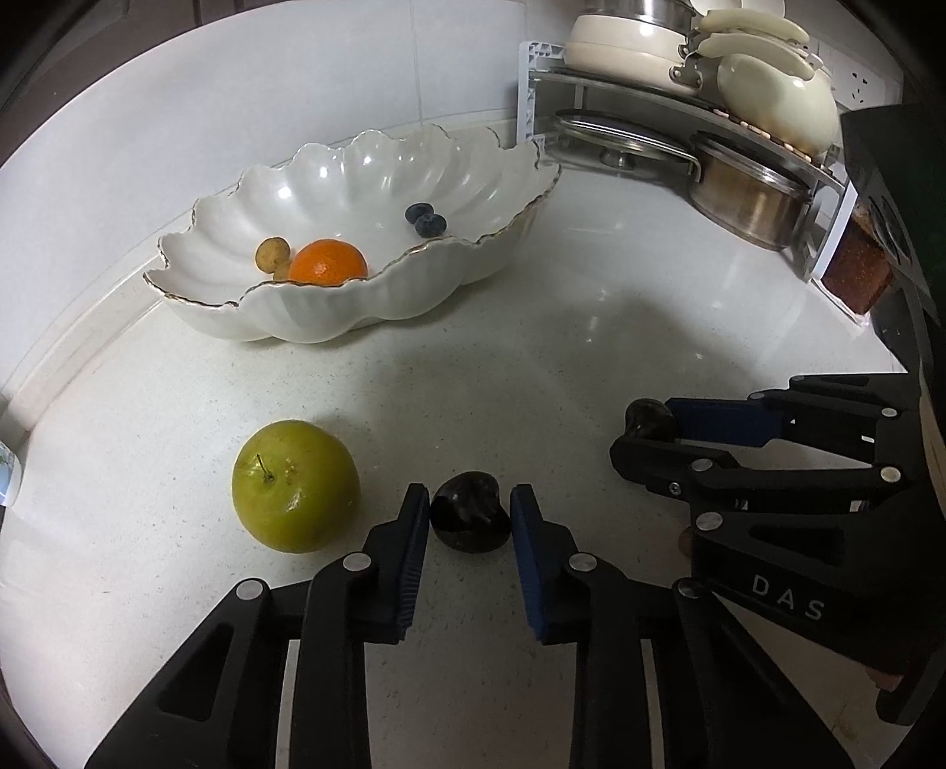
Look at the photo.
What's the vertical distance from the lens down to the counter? The camera is at 5.4 inches.
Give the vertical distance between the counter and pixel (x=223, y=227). It's 1.7 inches up.
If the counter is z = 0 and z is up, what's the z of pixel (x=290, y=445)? It's 1.7 inches up.
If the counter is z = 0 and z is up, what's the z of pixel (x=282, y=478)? It's 1.6 inches up.
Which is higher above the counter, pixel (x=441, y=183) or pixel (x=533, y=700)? Pixel (x=441, y=183) is higher.
